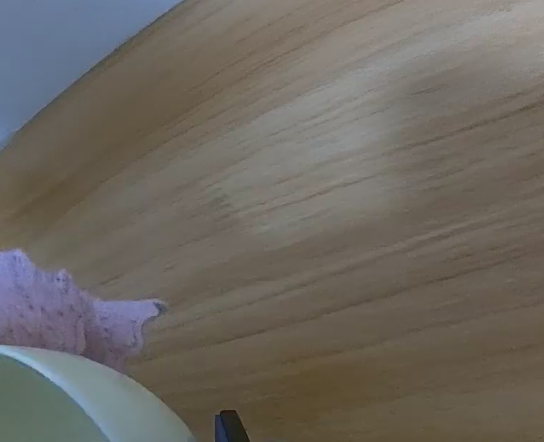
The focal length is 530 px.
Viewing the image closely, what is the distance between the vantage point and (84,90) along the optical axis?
15.72 inches

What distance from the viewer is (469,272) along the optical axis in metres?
0.183

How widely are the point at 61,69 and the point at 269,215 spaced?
25.5cm

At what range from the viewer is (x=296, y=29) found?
273 millimetres

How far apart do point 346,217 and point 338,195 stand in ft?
0.036

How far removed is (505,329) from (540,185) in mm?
53

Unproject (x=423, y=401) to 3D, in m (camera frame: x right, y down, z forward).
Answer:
(0.056, 0.062, 0.177)

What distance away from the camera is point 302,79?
10.25 inches

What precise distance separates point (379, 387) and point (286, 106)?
142 millimetres

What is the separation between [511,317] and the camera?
16.8 centimetres

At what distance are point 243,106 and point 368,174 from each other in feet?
0.298

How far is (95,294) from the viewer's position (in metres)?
0.314

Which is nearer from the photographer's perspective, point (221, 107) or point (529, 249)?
point (529, 249)

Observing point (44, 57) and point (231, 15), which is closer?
point (231, 15)

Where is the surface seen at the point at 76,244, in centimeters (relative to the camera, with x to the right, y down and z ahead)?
(-13.1, 1.4, 34.2)

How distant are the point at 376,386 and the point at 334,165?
0.316 ft

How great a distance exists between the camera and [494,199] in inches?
7.25

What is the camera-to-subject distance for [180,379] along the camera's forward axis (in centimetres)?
25.1

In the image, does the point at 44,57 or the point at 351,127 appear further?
the point at 44,57

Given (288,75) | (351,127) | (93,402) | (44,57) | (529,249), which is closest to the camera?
(93,402)

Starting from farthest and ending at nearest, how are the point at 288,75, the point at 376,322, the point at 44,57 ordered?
the point at 44,57 → the point at 288,75 → the point at 376,322

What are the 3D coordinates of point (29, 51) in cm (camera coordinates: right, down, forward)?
(-18.2, -13.9, 37.1)

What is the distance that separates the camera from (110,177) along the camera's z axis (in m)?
0.339
